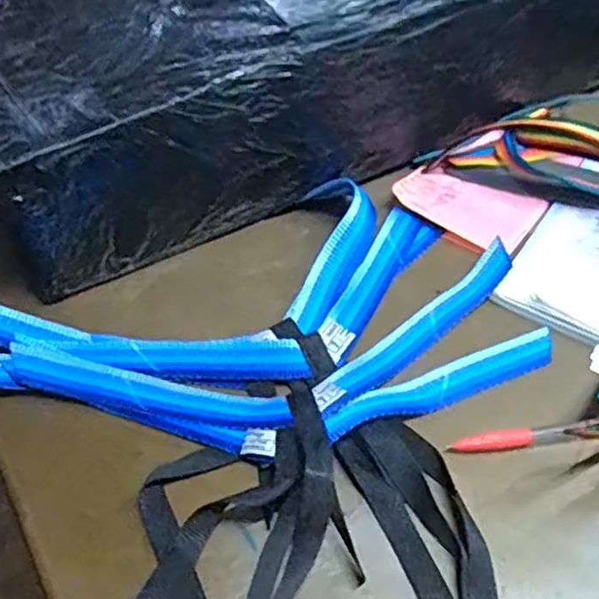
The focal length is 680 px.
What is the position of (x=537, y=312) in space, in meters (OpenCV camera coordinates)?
(0.155, 0.010, 0.451)

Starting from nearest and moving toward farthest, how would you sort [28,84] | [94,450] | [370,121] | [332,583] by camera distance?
[332,583] < [94,450] < [28,84] < [370,121]

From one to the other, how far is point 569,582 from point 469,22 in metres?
0.359

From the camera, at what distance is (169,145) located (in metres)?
0.438

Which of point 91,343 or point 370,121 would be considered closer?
point 91,343

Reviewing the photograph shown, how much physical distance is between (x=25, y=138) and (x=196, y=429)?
7.62 inches

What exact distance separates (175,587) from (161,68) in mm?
308

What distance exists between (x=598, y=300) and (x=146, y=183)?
300 millimetres

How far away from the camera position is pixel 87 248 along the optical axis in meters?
0.457

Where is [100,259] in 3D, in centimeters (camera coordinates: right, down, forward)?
(-13.4, -2.5, 46.5)

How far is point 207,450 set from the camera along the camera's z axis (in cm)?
39.1

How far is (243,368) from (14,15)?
284 millimetres

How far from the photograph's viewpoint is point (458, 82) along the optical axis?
0.517 meters

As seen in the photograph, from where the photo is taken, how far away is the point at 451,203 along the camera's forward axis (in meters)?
0.527

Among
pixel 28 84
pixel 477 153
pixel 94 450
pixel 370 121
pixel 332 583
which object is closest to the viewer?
pixel 332 583

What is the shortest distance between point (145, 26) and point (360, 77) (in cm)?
14.2

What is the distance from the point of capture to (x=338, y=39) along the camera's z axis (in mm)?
449

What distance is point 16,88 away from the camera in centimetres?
43.1

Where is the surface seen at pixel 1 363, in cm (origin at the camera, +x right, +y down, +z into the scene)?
(-18.9, 4.2, 42.7)

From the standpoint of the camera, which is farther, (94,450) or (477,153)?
(477,153)

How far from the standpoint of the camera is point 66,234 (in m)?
0.444

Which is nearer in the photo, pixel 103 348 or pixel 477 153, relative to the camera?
pixel 103 348

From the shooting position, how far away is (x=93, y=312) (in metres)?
0.490
